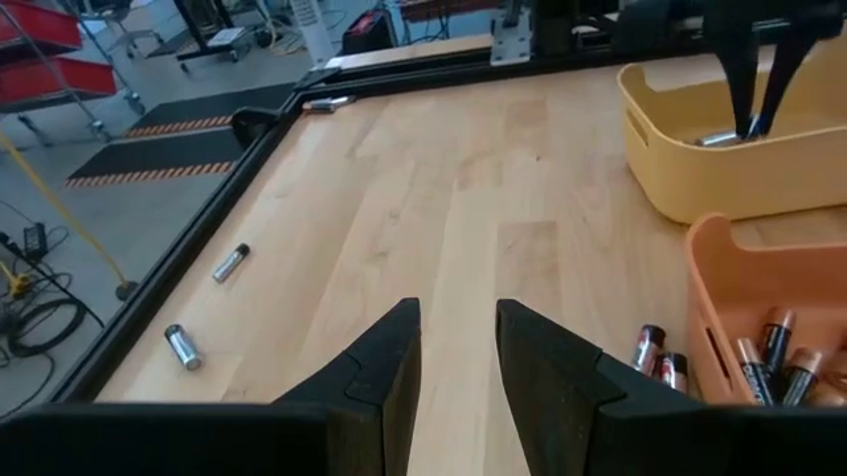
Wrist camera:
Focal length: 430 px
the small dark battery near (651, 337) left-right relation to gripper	right
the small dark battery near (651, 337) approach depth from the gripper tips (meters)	0.123
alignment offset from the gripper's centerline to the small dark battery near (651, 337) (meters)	right 0.123; down 0.085
